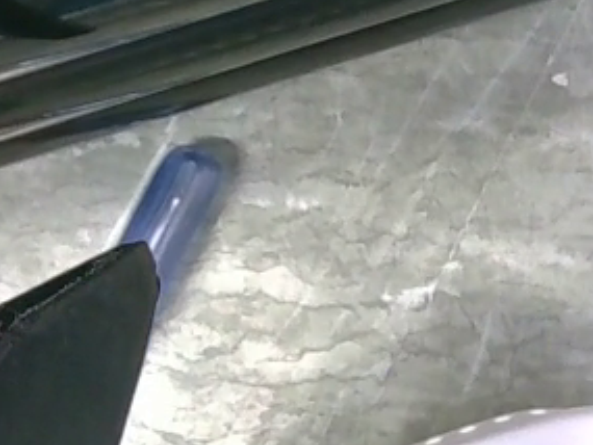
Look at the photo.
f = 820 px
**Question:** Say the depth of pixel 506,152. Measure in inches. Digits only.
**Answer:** 10.2

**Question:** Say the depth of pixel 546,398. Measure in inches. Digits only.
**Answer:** 10.4

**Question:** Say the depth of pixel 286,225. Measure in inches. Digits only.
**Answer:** 10.5

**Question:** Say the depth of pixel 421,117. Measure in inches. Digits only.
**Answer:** 10.2

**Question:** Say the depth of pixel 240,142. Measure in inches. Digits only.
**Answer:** 10.5

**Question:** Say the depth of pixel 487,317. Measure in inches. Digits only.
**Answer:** 10.4

